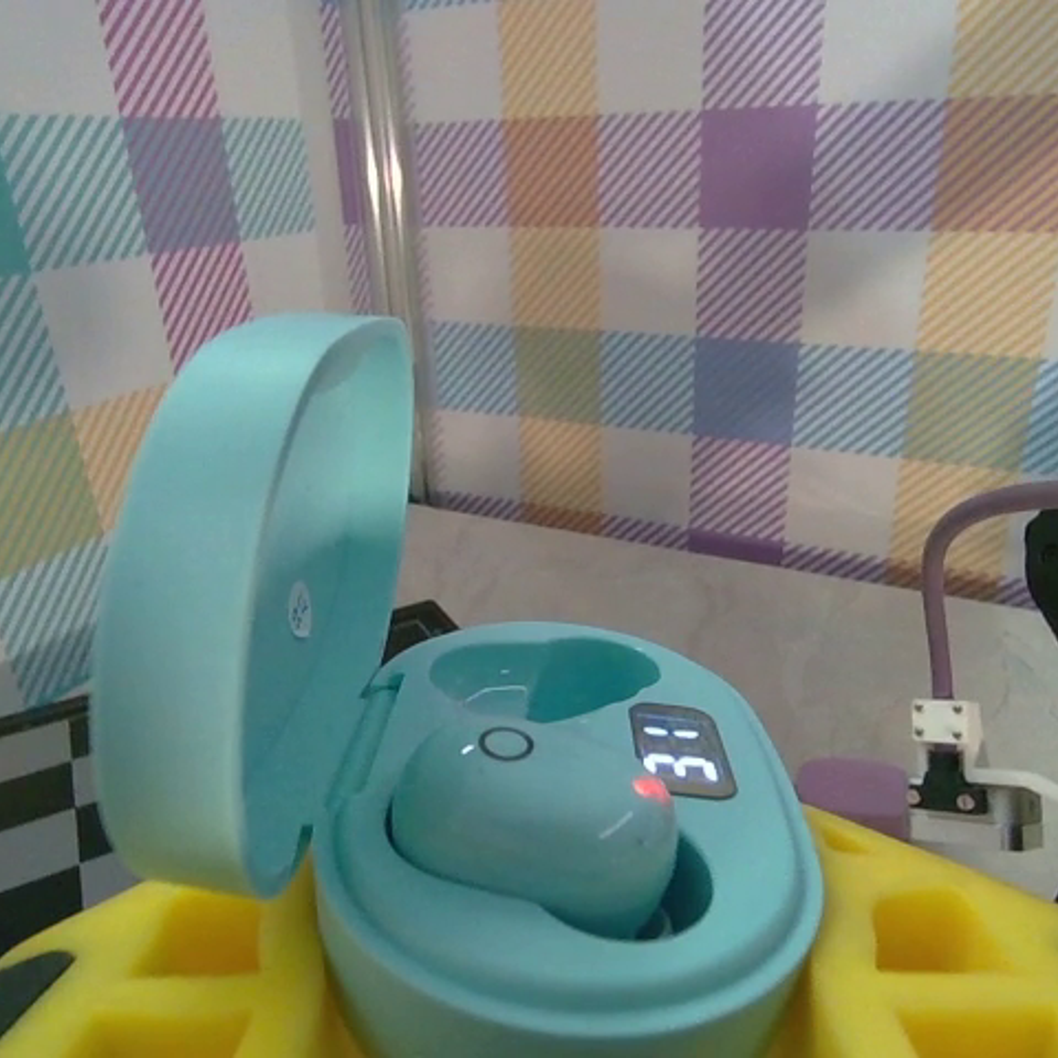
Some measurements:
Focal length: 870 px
How much length does the seated earbud have? [cm] Use a full sentence. Answer: The overall length of the seated earbud works out to 2.1 cm.
Checking: how far is the teal charging case from my camera right now? [cm] Use a full sentence. Answer: From the lens, the teal charging case is about 5.1 cm away.
Estimate the camera's range to the seated earbud. [cm] Use a full sentence. Answer: The distance between the lens and the seated earbud is 6.0 cm.
